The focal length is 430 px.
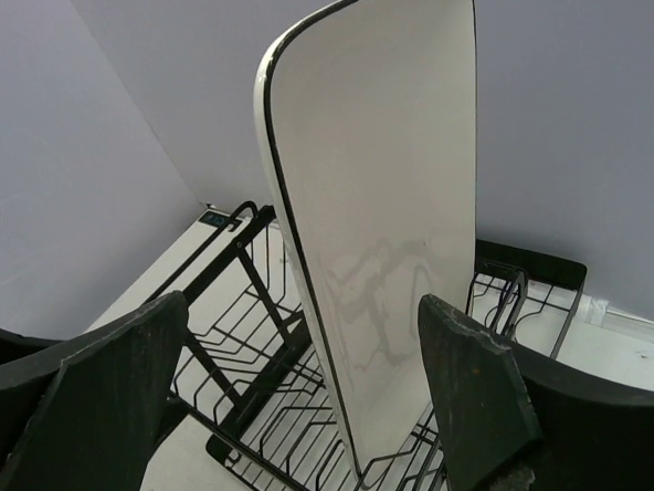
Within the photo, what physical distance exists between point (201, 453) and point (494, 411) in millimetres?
543

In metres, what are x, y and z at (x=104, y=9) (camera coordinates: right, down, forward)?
(-0.337, -0.357, 0.650)

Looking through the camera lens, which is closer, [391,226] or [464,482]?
[464,482]

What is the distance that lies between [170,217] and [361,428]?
78.8 centimetres

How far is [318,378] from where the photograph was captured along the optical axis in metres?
0.562

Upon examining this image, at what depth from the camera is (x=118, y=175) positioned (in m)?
0.800

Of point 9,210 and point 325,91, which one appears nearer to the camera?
point 325,91

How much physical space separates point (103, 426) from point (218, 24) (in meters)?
0.583

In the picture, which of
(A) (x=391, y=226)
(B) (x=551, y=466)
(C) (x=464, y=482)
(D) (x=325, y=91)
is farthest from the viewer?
(A) (x=391, y=226)

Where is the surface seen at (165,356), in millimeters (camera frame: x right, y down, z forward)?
(-49, 33, 128)

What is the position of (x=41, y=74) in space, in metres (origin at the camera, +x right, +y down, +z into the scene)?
(-0.444, -0.265, 0.664)

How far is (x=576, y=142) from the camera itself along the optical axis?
1.412 ft

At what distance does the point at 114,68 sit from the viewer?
2.452 feet

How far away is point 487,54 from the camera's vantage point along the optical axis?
41.5 centimetres

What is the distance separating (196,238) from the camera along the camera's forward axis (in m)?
0.857

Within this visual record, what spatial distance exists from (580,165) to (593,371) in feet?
0.747

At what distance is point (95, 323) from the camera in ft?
2.536

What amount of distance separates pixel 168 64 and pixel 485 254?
1.812 feet

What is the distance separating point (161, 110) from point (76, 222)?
0.825ft

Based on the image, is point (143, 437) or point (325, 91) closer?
point (143, 437)

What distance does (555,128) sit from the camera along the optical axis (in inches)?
17.05

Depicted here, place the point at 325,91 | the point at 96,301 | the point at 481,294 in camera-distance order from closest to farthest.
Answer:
the point at 325,91 < the point at 481,294 < the point at 96,301

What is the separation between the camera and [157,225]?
2.920 ft
